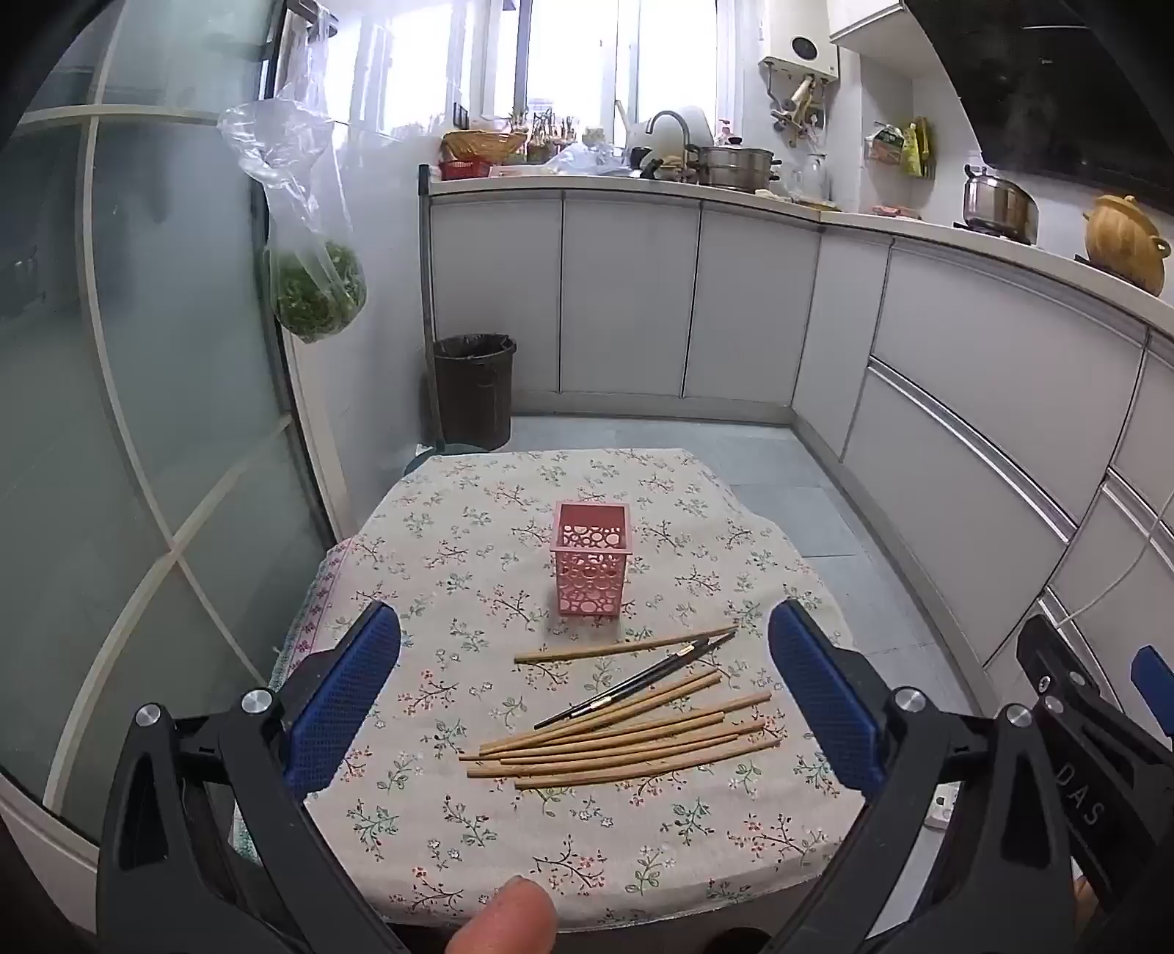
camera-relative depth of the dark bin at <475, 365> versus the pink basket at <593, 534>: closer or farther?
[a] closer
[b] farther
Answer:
b
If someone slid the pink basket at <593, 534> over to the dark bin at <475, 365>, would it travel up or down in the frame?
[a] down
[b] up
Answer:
b
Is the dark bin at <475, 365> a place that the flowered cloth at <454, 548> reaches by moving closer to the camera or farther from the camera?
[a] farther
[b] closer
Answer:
a
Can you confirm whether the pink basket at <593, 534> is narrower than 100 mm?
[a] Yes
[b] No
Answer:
a
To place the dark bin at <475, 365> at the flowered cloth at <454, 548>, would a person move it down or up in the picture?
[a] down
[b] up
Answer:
a
